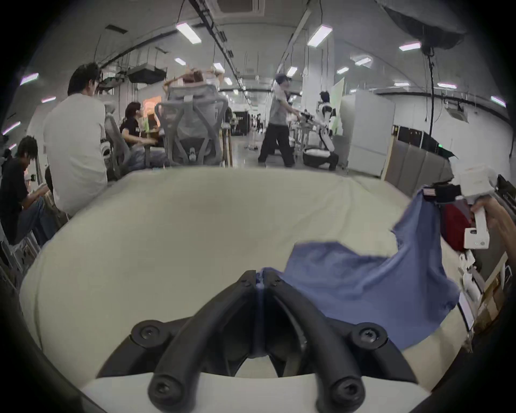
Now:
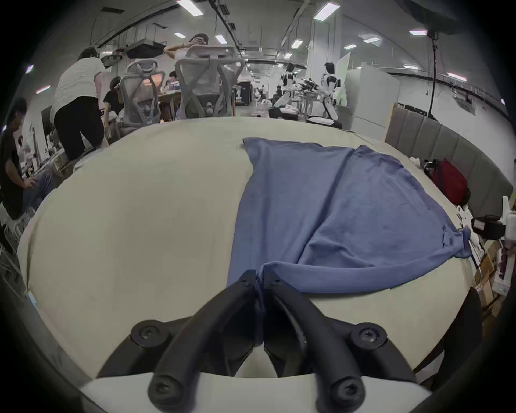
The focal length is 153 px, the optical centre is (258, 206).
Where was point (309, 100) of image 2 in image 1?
[305, 130]
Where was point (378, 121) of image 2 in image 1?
[377, 149]
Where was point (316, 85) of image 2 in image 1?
[311, 116]
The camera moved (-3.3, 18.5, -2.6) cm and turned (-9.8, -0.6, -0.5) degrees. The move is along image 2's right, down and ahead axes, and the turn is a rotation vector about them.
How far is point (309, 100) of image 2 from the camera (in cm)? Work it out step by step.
In image 1: (305, 130)
Lens distortion: too large to triangulate
Estimated depth ≈ 308.2 cm
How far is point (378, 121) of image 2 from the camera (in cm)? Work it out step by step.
In image 1: (377, 149)
Lens distortion: too large to triangulate
Estimated depth ≈ 223.7 cm
